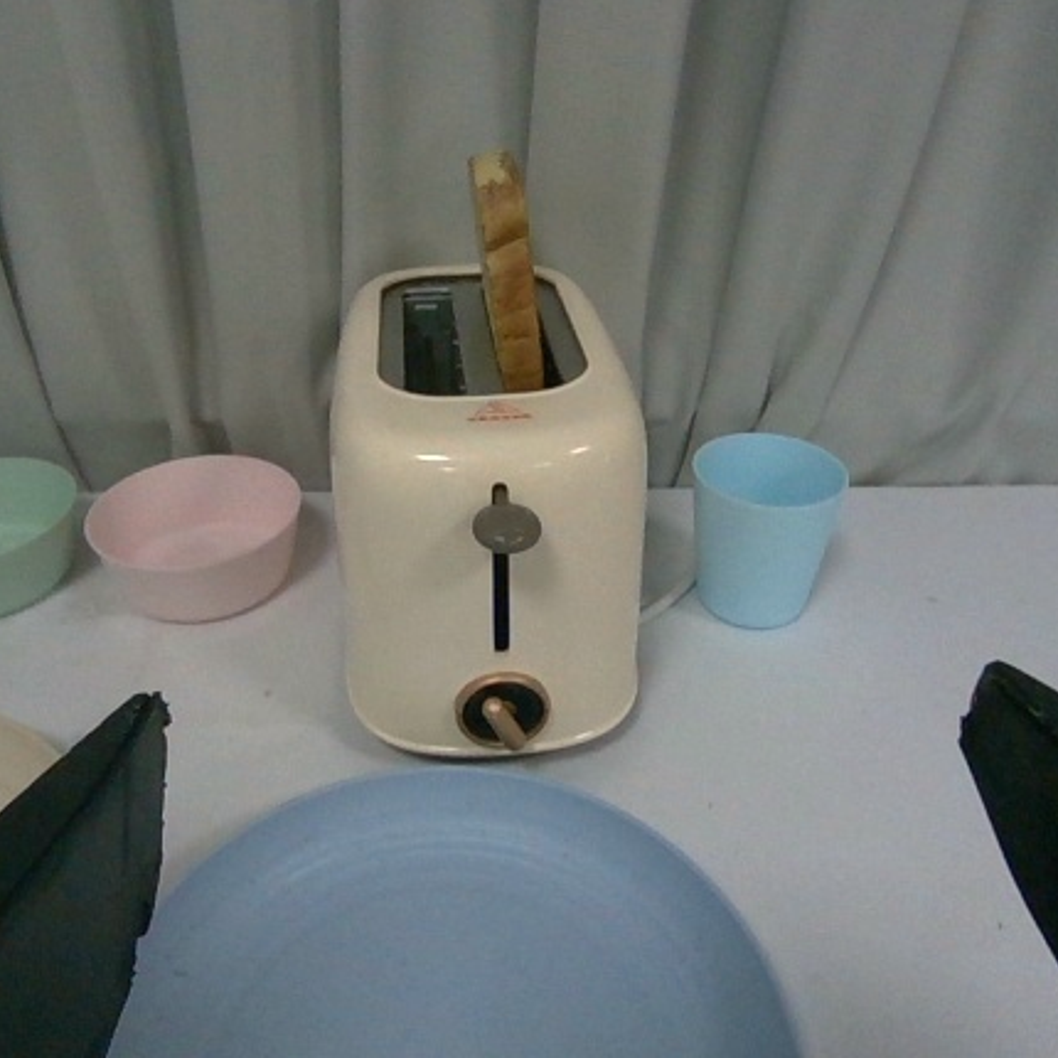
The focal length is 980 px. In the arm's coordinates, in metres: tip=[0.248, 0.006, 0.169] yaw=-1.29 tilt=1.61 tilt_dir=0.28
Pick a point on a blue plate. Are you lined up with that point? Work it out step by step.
Blue plate: pixel (436, 911)
Where the gripper would land if lowered straight down: below the picture
Offset right in the picture ≈ -0.020 m
Offset up in the picture ≈ 0.168 m
Picture right, in the arm's axes = (cos(yaw), sin(yaw)) = (cos(-1.29), sin(-1.29)) = (0.277, -0.961)
Picture up, in the arm's axes = (-sin(yaw), cos(yaw)) = (0.961, 0.277)
Move = offset right · picture right + offset up · picture up = -0.020 · (0.277, -0.961) + 0.168 · (0.961, 0.277) = (0.156, 0.066) m
New position = tip + move = (0.248, 0.006) + (0.156, 0.066) = (0.404, 0.072) m
Length of the move = √(0.156² + 0.066²) = 0.169 m
Lined up (within 0.02 m)? 0.169 ≥ 0.02, so no
